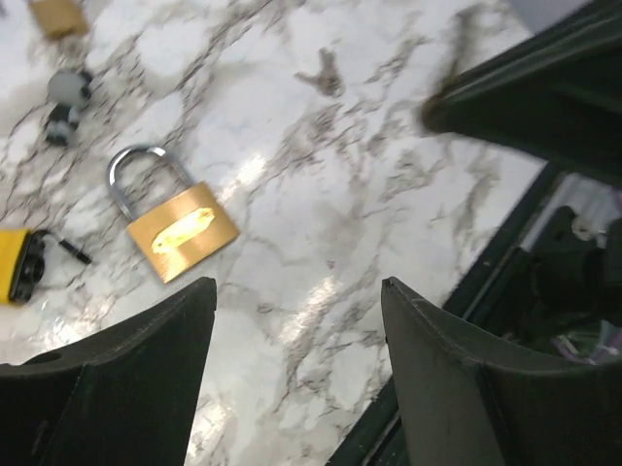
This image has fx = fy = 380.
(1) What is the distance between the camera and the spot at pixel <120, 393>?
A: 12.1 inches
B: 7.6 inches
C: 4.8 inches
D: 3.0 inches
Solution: D
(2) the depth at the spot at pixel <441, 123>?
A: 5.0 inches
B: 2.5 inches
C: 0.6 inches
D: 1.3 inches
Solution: A
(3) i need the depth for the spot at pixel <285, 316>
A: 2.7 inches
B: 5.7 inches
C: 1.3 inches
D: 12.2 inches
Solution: D
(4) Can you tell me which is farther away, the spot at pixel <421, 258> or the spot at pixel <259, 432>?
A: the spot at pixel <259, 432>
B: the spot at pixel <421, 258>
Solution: B
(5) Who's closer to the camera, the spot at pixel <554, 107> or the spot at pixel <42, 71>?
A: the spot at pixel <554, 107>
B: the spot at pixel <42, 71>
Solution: A
